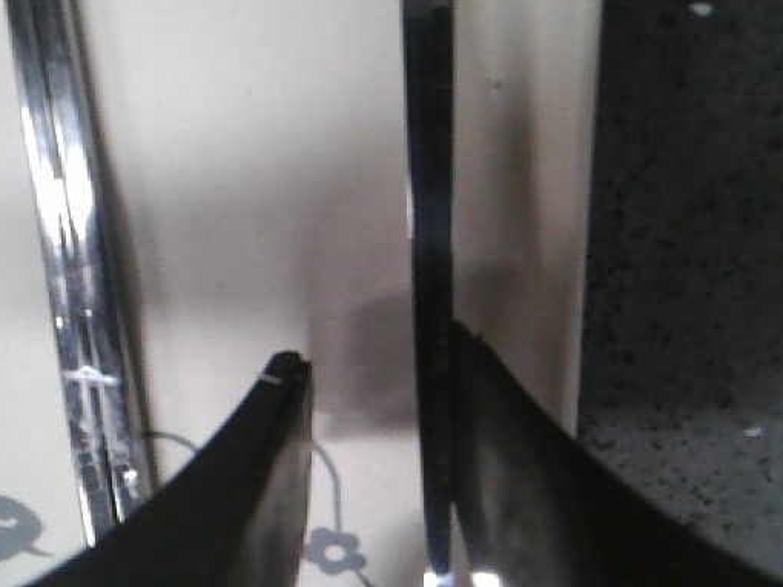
### I need to point straight at the chopsticks at (60, 205). How much left/right, how much up/down?
left: 5.3 cm, up: 2.7 cm

### Along the approach direction, how far is the chopsticks at (60, 205) past the fingertips?
1.6 cm

